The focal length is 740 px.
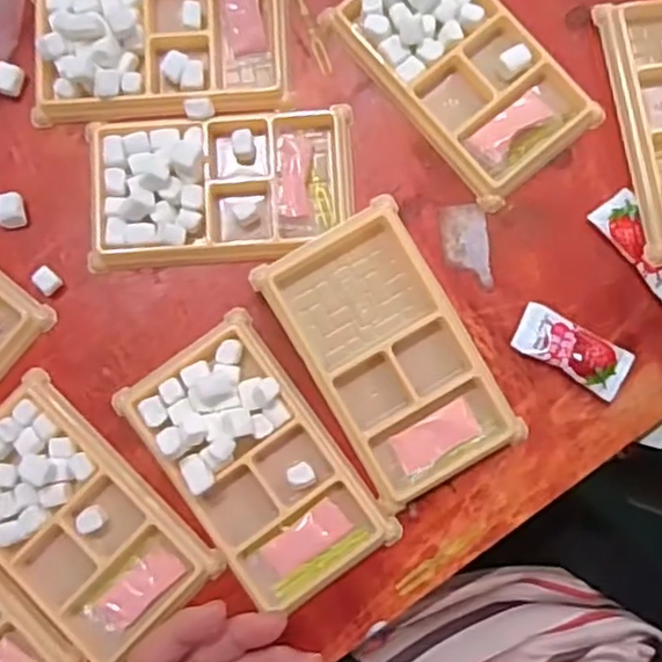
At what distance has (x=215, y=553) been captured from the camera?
36.7cm

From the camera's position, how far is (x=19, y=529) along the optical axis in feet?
1.190

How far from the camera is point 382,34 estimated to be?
385mm

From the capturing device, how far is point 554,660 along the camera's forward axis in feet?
1.104

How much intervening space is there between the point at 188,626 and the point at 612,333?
0.814 feet

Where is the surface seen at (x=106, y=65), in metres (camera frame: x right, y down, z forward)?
(-0.116, -0.137, 0.385)

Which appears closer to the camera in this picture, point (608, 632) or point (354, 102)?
point (608, 632)

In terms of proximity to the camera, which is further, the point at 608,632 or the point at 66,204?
the point at 66,204

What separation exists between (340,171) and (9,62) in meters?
0.187

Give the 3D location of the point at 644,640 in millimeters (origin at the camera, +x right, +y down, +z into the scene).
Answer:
(149, 147, 354)

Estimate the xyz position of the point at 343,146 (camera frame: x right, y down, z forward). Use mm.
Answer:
(7, -97, 392)

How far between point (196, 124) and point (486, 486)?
9.25 inches

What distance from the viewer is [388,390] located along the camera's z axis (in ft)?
1.219

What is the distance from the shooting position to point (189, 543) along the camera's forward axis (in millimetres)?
364

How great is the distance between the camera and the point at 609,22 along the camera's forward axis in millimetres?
384

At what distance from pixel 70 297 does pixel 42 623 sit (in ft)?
0.529

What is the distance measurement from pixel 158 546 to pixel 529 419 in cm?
19.5

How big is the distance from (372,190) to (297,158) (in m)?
0.042

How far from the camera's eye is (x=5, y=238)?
0.393 metres

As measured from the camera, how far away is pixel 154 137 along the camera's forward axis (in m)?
0.386
